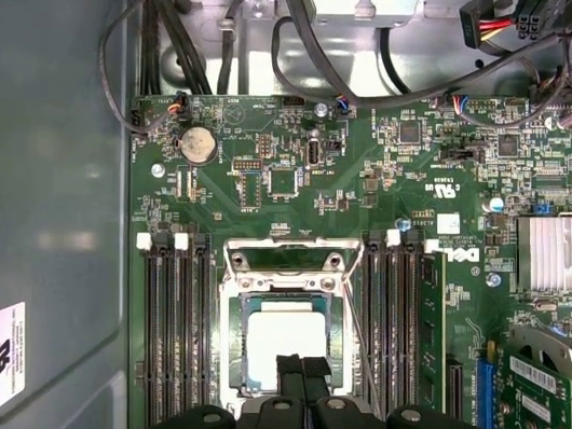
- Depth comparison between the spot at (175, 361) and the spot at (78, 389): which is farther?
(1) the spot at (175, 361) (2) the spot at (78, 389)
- (1)
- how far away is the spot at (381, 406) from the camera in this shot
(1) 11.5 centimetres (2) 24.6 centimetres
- (2)
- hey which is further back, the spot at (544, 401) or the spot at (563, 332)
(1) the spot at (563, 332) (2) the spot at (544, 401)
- (1)
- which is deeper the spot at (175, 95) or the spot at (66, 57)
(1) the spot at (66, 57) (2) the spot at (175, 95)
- (2)
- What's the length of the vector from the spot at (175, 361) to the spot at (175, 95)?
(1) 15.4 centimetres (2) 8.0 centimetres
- (1)
